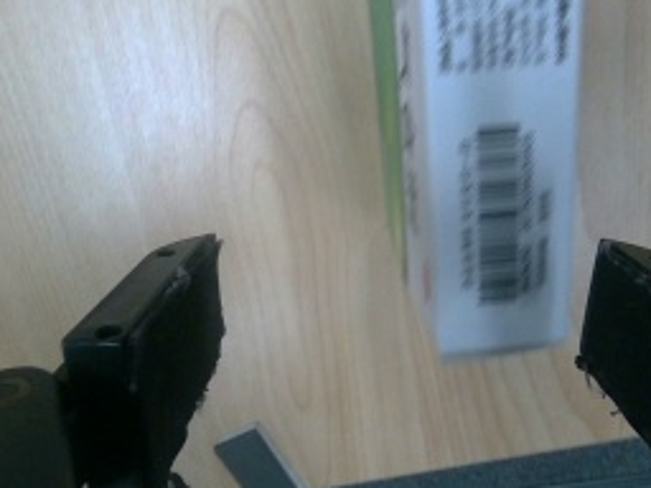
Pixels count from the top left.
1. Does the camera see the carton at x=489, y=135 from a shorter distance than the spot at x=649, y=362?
No
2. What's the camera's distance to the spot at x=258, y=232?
Roughly 20.6 cm
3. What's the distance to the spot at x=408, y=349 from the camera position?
Roughly 22.5 cm
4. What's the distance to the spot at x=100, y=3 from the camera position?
Roughly 17.9 cm
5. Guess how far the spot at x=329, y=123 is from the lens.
Roughly 19.2 cm
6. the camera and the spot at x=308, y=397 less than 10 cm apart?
No
